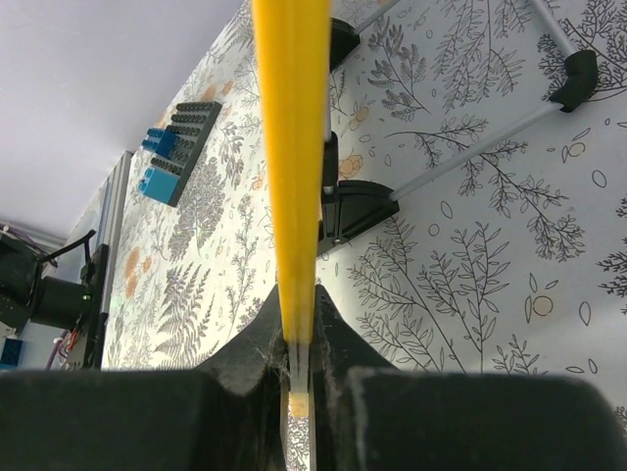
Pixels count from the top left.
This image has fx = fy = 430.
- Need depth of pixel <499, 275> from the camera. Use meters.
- about 0.18 meters
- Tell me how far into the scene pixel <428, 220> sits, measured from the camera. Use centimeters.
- about 21 centimeters
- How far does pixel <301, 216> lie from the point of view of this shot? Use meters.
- about 0.07 meters
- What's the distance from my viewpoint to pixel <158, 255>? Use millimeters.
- about 461 millimeters
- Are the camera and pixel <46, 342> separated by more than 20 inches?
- yes
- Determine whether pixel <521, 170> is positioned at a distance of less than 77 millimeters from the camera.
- no
